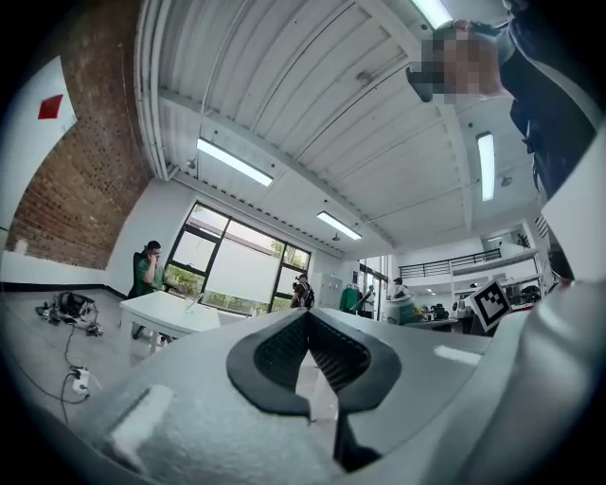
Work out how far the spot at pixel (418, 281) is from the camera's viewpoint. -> Approximately 4880 millimetres.
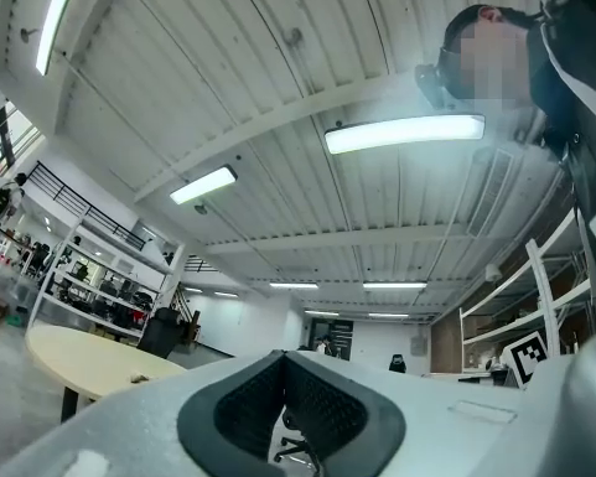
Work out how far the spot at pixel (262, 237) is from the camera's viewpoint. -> Approximately 3440 millimetres.
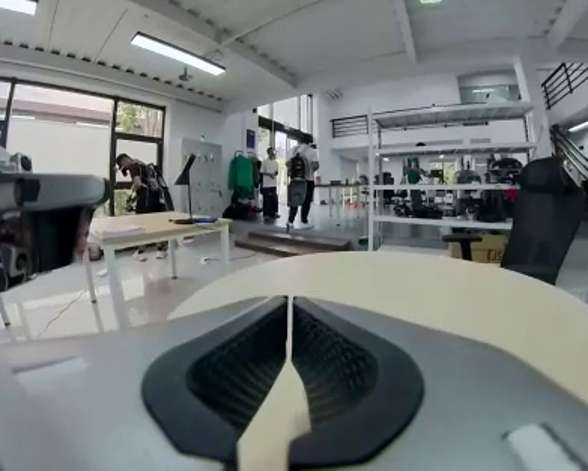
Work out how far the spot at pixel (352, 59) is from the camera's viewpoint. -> Approximately 2539 millimetres.
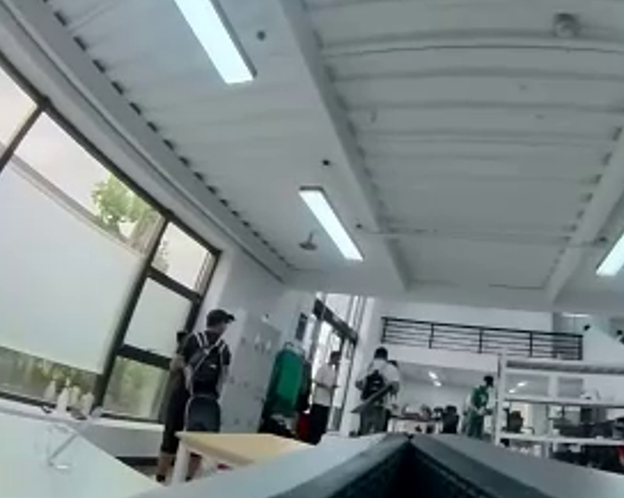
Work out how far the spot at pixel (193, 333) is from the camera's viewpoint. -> Approximately 3060 millimetres.
